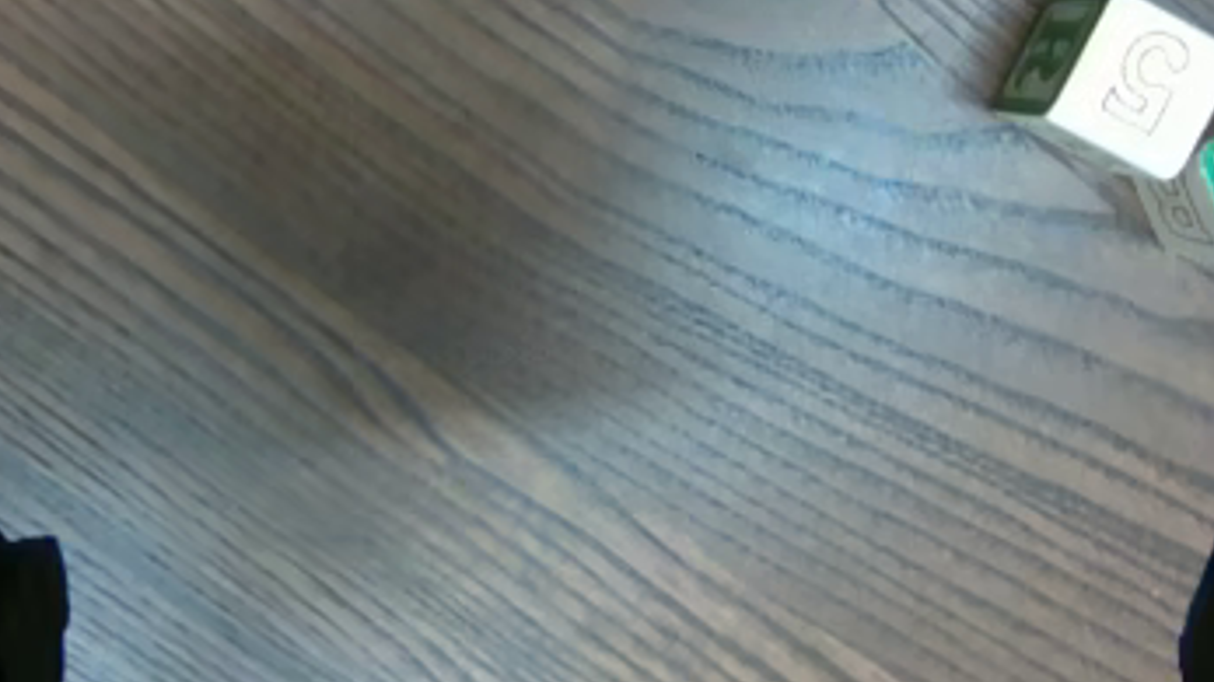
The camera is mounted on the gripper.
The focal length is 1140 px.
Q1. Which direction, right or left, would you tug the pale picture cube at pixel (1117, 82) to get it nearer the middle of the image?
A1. Left

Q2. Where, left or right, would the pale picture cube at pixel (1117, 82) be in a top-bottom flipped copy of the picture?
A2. Right

